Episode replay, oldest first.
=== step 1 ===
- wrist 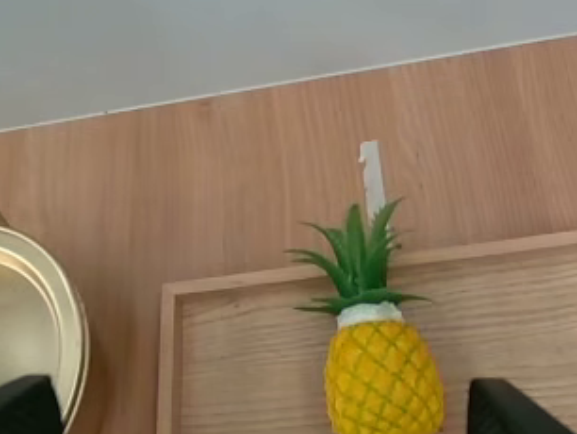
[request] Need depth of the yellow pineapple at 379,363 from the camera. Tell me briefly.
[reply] Depth: 34.6 cm.
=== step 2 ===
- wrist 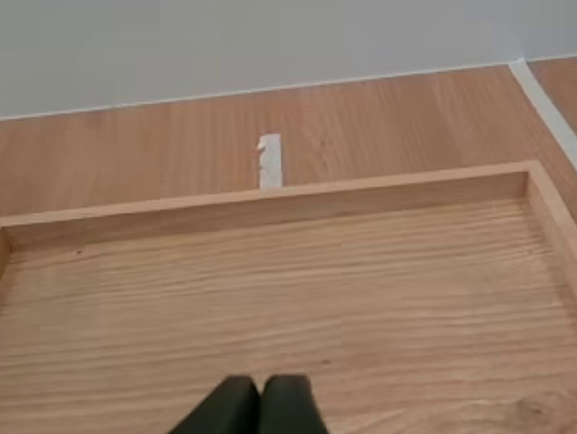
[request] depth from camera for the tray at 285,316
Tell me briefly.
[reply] 29.7 cm from the camera.
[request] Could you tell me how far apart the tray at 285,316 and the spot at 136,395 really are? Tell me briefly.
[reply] I'd say 6.4 cm.
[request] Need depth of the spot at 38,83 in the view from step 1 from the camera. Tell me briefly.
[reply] It's about 49.9 cm away.
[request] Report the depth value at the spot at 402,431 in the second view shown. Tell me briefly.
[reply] Maybe 24.5 cm.
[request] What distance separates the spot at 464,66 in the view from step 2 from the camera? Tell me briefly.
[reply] Close to 47.0 cm.
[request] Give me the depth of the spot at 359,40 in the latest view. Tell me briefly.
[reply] The spot at 359,40 in the latest view sits about 45.7 cm away.
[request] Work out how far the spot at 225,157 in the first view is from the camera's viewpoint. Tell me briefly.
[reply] The depth is 49.6 cm.
